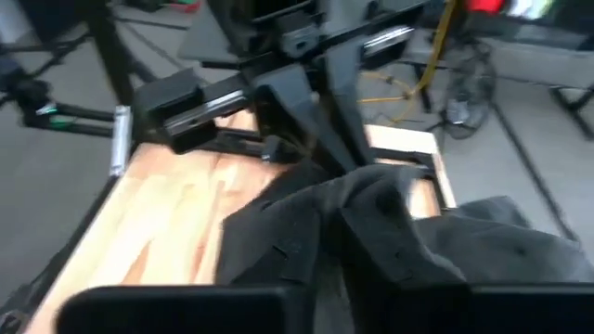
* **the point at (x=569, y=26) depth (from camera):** 7 ft
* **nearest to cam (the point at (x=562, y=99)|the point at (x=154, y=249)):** the point at (x=154, y=249)
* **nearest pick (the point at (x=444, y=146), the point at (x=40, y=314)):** the point at (x=40, y=314)
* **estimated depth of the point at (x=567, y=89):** 10 ft
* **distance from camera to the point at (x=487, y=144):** 8 ft
